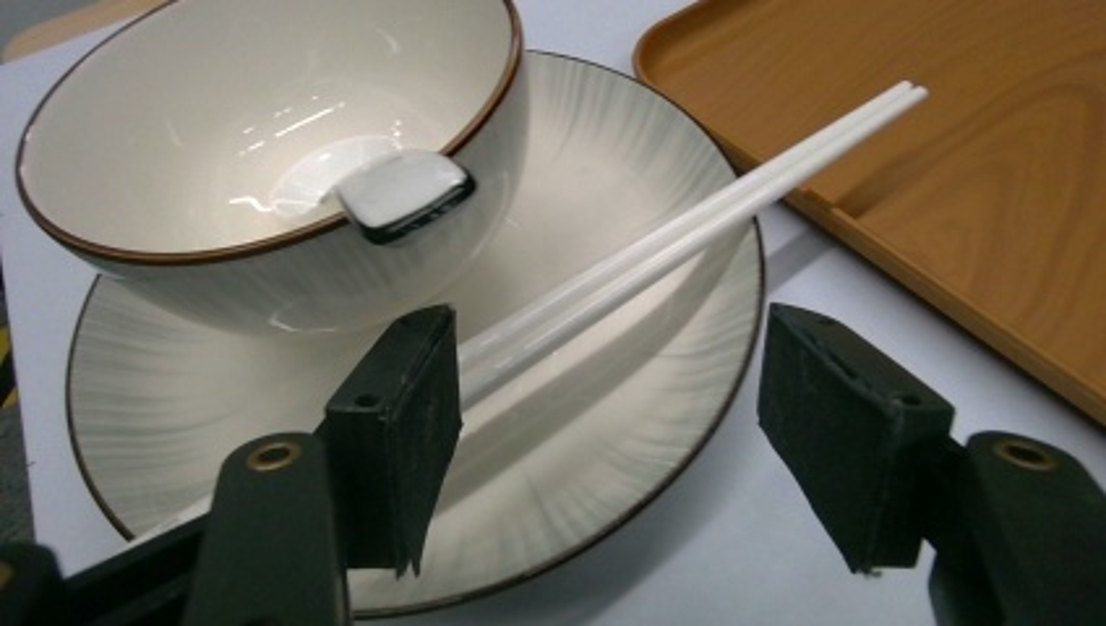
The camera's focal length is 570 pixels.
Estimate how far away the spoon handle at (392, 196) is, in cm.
7.8
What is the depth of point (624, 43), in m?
0.243
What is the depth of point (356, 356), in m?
0.164
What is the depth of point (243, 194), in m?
0.159
